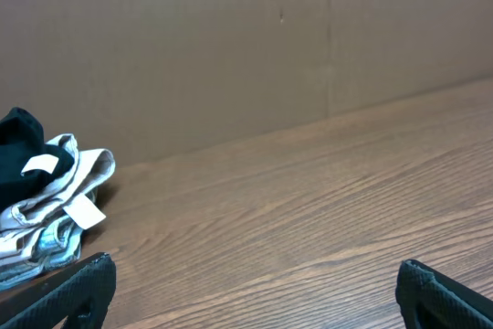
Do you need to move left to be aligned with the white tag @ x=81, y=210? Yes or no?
yes
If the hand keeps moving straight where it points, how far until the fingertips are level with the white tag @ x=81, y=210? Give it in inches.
10.1
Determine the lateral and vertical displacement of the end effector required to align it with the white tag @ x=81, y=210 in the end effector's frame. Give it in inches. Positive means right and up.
(-9.3, -6.1)
